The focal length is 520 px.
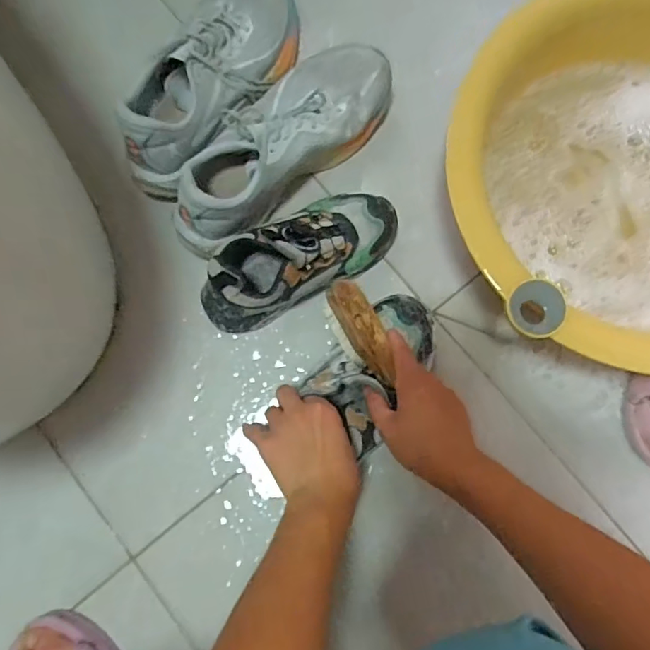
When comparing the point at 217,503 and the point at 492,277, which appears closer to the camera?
the point at 492,277

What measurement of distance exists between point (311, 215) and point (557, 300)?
0.808 feet

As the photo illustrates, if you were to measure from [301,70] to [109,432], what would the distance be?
0.43m

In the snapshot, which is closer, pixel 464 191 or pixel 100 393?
pixel 464 191

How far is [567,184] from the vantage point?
0.53m

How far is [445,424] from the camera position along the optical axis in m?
0.41

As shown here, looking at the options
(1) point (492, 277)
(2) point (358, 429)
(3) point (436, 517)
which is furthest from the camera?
(3) point (436, 517)

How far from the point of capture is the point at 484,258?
44.0 centimetres

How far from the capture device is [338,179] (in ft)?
1.99

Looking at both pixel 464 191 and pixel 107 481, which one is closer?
pixel 464 191

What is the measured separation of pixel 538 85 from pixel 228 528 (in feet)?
1.83

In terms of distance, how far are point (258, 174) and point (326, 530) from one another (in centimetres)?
32.6

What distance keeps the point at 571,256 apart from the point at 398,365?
21.6cm

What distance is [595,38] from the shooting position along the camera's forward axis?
481mm

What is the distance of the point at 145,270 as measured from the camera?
57.4 cm

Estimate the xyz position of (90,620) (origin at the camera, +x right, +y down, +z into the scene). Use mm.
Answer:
(-231, 290, 511)

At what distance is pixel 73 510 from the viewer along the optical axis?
0.53m

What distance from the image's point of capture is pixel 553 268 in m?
0.51

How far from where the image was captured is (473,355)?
1.829 ft

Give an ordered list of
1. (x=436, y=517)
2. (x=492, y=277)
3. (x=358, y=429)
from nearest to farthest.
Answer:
(x=492, y=277)
(x=358, y=429)
(x=436, y=517)

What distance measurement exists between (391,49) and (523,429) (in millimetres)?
477

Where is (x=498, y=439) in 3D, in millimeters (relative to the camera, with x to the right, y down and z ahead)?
(179, 118, 538)

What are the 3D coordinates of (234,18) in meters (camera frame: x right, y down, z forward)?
(-0.099, -0.335, 0.569)
